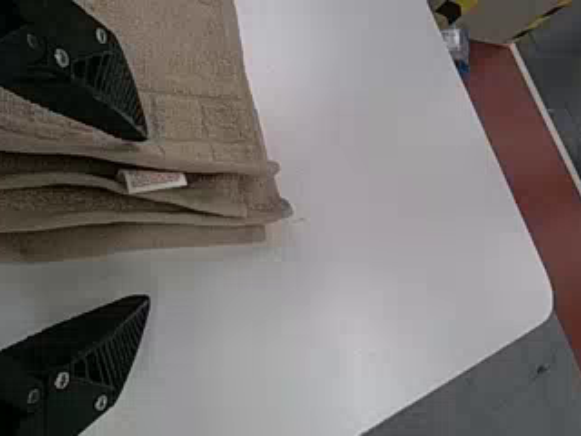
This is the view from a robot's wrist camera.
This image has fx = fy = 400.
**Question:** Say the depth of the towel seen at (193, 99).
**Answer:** 23.8 centimeters

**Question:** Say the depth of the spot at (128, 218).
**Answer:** 19.0 centimeters

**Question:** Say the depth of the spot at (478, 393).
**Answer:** 142.1 centimeters

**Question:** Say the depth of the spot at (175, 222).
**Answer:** 20.6 centimeters

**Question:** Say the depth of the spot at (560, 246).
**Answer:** 206.6 centimeters

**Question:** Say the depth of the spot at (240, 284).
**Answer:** 23.1 centimeters

